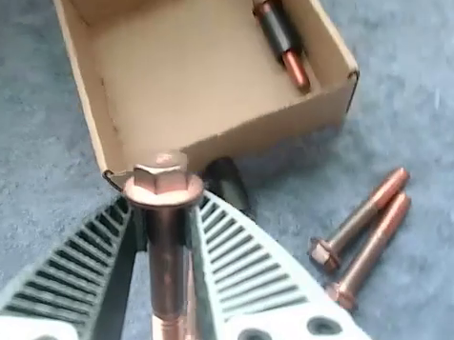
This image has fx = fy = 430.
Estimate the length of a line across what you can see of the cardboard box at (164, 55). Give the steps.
Real span ≈ 15.1 cm
Opposite edges: (77, 86), (319, 2)
Span in pixels = sqrt((319 - 77)^2 + (86 - 2)^2) = 256 px
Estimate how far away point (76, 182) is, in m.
0.301
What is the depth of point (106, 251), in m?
0.101
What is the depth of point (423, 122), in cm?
26.2
